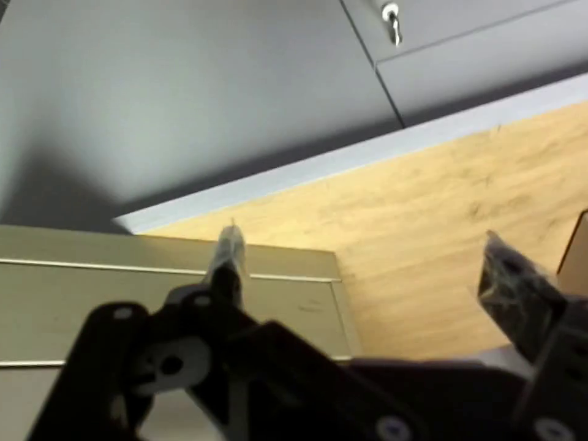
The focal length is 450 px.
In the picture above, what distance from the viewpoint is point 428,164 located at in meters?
0.423

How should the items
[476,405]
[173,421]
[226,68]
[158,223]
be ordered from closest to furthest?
[476,405]
[173,421]
[158,223]
[226,68]

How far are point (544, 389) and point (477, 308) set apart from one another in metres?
0.708

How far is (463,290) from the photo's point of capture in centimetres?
66.8

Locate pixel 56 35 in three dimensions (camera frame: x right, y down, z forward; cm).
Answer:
(-36.3, -28.3, 66.8)

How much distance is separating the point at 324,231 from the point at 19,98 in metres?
0.460

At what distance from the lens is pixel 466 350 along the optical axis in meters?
0.898

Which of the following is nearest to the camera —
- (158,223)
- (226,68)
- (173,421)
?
(173,421)

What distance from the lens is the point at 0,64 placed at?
657mm

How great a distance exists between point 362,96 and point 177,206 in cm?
22.9

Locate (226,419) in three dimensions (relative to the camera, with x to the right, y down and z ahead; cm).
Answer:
(-1.5, 4.5, 10.1)

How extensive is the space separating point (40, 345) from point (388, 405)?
334mm

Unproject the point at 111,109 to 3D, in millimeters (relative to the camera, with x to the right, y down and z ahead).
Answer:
(-226, -137, 547)

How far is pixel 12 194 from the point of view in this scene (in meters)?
0.491

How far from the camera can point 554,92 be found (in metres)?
0.395

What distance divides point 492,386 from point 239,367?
0.051 m

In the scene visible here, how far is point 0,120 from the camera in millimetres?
573

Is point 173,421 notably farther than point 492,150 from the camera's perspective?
No

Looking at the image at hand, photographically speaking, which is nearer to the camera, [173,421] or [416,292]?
[173,421]

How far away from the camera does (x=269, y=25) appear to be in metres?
0.581

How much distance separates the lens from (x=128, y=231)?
1.390ft

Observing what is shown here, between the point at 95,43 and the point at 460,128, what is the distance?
525 mm

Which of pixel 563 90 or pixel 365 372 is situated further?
pixel 563 90
